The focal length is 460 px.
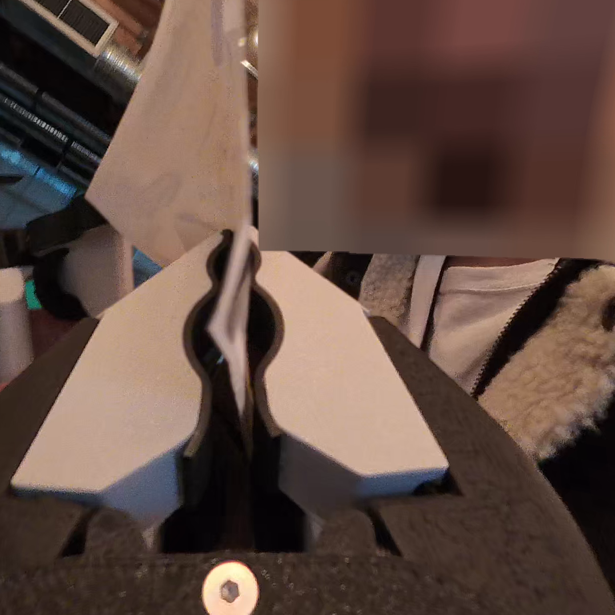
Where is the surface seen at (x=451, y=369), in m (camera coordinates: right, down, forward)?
(0.081, 0.034, 0.287)

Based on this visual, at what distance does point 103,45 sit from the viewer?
3.058 metres

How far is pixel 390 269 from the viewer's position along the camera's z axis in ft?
1.122

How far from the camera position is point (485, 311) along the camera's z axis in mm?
292

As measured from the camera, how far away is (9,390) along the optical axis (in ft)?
0.240

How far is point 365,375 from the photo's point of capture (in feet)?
0.279

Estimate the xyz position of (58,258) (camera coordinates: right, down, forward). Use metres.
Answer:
(-0.118, -0.024, 0.201)

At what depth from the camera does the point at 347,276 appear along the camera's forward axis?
0.357 meters

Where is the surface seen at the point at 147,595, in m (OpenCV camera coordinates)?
(-0.018, 0.031, 0.050)

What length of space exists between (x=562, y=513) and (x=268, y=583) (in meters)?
0.041

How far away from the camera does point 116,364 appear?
0.080 metres

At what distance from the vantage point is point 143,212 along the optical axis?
0.137 metres

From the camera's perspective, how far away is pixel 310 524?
0.313ft
